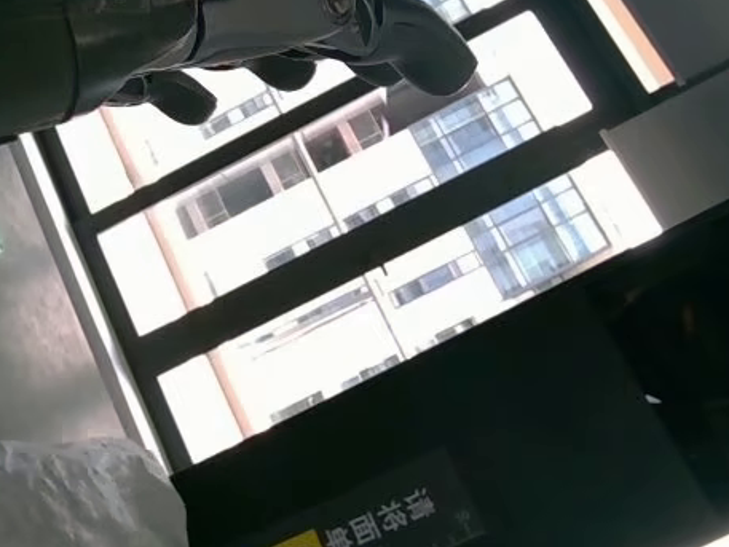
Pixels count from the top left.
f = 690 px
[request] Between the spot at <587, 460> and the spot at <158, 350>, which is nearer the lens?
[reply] That's the spot at <587, 460>.
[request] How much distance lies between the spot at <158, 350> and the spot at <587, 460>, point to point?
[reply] roughly 1.849 meters
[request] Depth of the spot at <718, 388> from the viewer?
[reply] 0.336 meters from the camera.
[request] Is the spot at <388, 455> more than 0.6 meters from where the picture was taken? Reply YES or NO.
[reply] NO
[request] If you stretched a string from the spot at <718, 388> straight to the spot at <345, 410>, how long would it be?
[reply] It comes to 0.172 meters.
